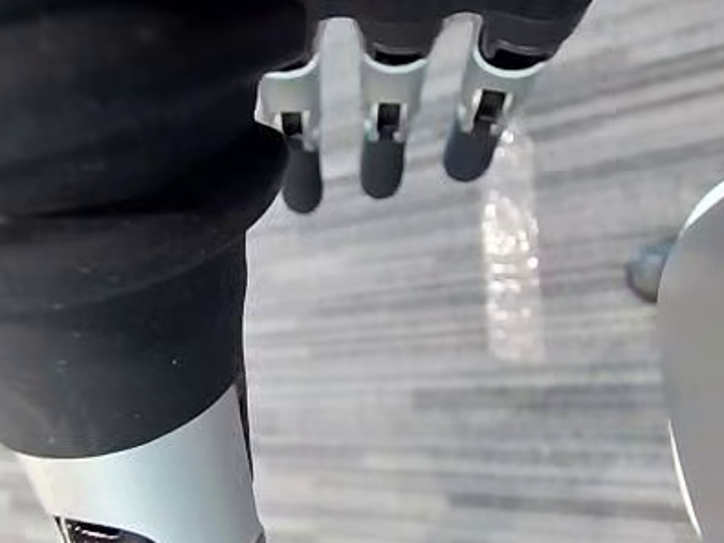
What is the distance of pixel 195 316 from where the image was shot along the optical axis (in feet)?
0.229

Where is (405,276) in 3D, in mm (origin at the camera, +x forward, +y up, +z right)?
(610, -5, 49)

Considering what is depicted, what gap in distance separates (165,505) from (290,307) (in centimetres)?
59.6

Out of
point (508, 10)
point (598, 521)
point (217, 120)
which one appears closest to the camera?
point (217, 120)

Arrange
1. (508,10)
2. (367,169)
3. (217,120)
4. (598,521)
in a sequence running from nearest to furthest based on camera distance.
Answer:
(217,120) → (508,10) → (367,169) → (598,521)

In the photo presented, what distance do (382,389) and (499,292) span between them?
17.0 centimetres

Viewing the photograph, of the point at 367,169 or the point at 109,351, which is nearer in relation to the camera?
the point at 109,351

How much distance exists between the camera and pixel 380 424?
61.8cm

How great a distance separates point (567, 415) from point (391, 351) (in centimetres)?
19.2

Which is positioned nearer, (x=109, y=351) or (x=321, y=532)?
(x=109, y=351)

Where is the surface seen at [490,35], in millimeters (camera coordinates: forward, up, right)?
(117, 50, 27)

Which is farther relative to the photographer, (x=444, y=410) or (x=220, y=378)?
(x=444, y=410)

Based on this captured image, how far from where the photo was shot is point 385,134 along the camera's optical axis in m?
0.176

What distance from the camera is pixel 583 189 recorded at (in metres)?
0.541

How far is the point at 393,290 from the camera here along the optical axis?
0.615 metres

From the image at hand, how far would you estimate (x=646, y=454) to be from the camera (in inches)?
20.24

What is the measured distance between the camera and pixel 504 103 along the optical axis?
0.525ft

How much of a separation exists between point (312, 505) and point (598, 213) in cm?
45.6

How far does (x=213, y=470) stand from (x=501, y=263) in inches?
20.44

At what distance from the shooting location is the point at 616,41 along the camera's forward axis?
1.746 ft

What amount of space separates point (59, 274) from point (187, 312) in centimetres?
1.6

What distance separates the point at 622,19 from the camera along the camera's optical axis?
0.530 metres

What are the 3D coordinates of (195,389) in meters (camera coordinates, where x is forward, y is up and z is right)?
(0.074, -0.016, -0.022)
